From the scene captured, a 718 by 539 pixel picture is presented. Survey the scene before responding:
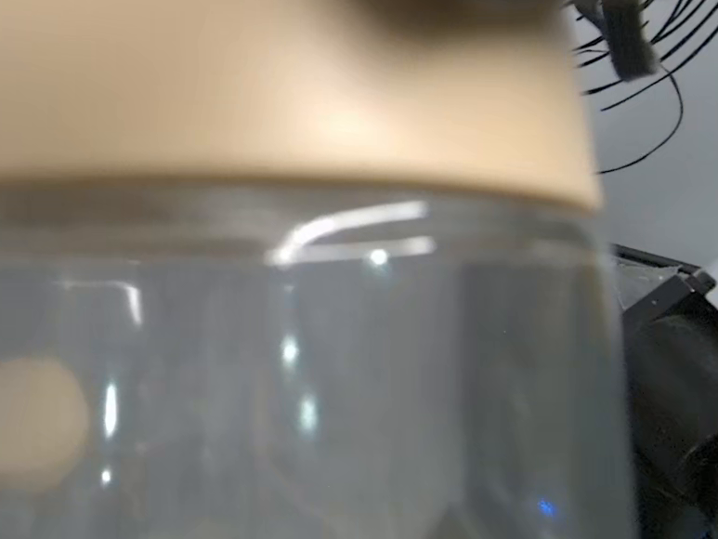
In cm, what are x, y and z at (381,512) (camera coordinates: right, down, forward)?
(0.1, 1.6, 5.0)

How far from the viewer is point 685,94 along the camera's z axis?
61.1 cm

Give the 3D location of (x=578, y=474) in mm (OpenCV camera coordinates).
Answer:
(31, 29, 114)

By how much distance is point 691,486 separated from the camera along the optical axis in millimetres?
369

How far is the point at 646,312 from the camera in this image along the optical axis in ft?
1.260

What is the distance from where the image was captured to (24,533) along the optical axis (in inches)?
1.62

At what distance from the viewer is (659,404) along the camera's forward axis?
36.1cm

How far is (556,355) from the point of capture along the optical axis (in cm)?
9.2

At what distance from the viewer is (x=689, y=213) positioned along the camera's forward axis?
67.0 centimetres

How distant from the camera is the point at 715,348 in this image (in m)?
0.363

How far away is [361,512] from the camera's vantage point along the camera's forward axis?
0.049 meters
